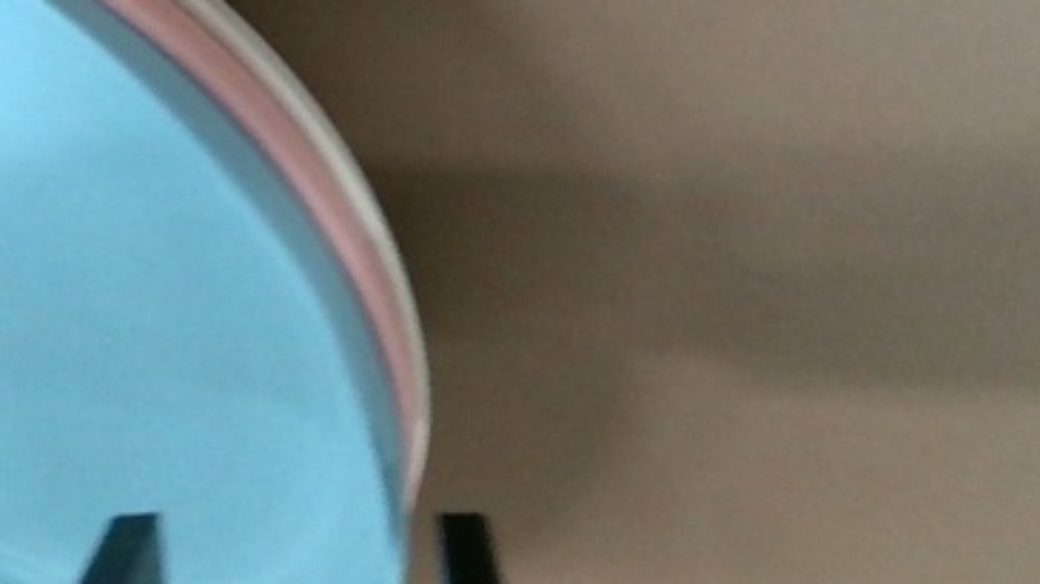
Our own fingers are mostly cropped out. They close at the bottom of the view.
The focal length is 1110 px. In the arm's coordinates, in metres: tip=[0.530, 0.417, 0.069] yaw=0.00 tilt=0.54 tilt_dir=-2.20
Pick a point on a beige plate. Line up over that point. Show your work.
Beige plate: pixel (417, 383)
Where the gripper would land: (424, 300)
Gap right in the picture: about 0.011 m
Gap up in the picture: about 0.017 m (measured parallel to the ground, though from here the point appears below the landing spot)
Picture right, in the arm's axes = (cos(yaw), sin(yaw)) = (cos(0.00), sin(0.00)) = (1.000, 0.000)
Picture up, in the arm's axes = (-sin(yaw), cos(yaw)) = (0.000, 1.000)
Move = gap right * picture right + gap up * picture up = 0.011 * (1.000, 0.000) + 0.017 * (0.000, 1.000) = (0.011, 0.017) m
Goal = tip + move = (0.530, 0.417) + (0.011, 0.017) = (0.541, 0.434) m
Distance to move = sqrt(0.011^2 + 0.017^2) = 0.02025 m
Already lined up (within 0.02 m)? 0.02025 >= 0.02, so no
